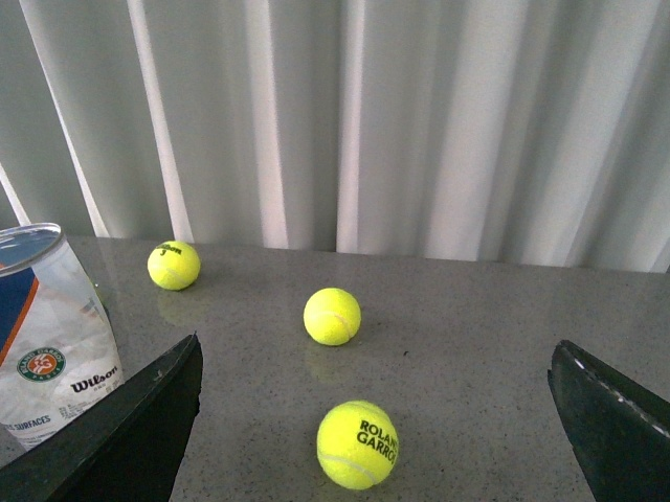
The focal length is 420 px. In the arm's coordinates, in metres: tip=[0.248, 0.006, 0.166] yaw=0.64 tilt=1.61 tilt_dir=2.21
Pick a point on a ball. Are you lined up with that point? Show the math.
Ball: pixel (357, 438)
Going straight down, the gripper lands: below the image
Gap right in the image ≈ 0.005 m
Gap up in the image ≈ 0.139 m
Image right, in the arm's axes = (cos(yaw), sin(yaw)) = (cos(0.64), sin(0.64)) = (0.802, 0.597)
Image up, in the arm's axes = (-sin(yaw), cos(yaw)) = (-0.597, 0.802)
Move = gap right × image right + gap up × image up = 0.005 × (0.802, 0.597) + 0.139 × (-0.597, 0.802) = (-0.079, 0.114) m
New position = tip + move = (0.248, 0.006) + (-0.079, 0.114) = (0.169, 0.120) m
Length of the move = √((-0.079)² + 0.114²) = 0.139 m
Lined up (within 0.02 m)? 0.139 ≥ 0.02, so no
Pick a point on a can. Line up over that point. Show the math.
Can: pixel (59, 355)
Going straight down, the gripper lands: below the image
Gap right in the image ≈ -0.197 m
Gap up in the image ≈ 0.138 m
Image right, in the arm's axes = (cos(yaw), sin(yaw)) = (cos(0.64), sin(0.64)) = (0.802, 0.597)
Image up, in the arm's axes = (-sin(yaw), cos(yaw)) = (-0.597, 0.802)
Move = gap right × image right + gap up × image up = -0.197 × (0.802, 0.597) + 0.138 × (-0.597, 0.802) = (-0.240, -0.007) m
New position = tip + move = (0.248, 0.006) + (-0.240, -0.007) = (0.008, -0.001) m
Length of the move = √((-0.240)² + (-0.007)²) = 0.240 m
Lined up before moving (within 0.02 m)? 0.240 ≥ 0.02, so no
